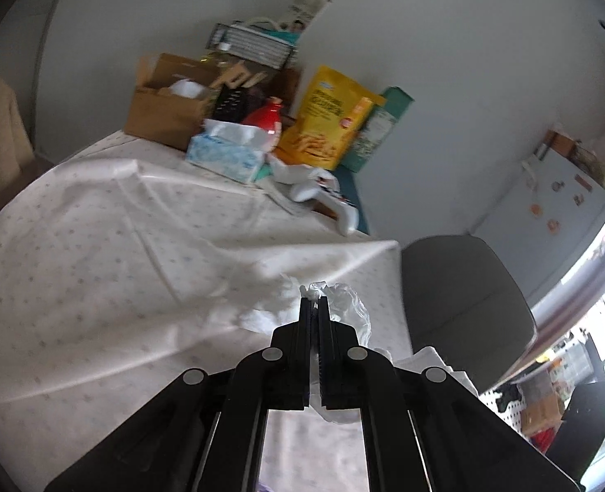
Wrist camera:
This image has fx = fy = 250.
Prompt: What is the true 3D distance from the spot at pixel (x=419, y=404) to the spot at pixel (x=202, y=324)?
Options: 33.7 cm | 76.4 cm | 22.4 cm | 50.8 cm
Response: 22.4 cm

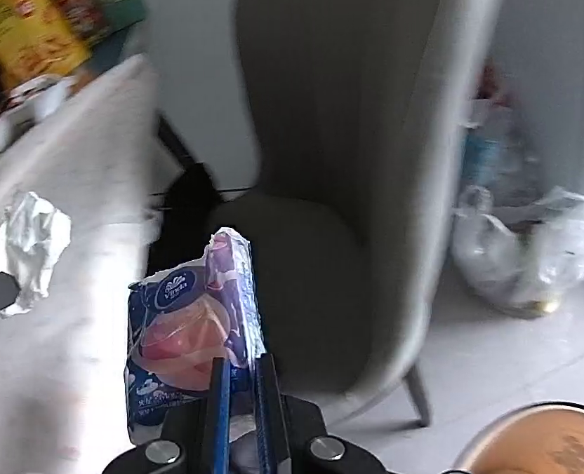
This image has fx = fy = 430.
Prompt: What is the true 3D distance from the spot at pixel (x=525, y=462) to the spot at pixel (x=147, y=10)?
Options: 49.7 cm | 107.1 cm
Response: 107.1 cm

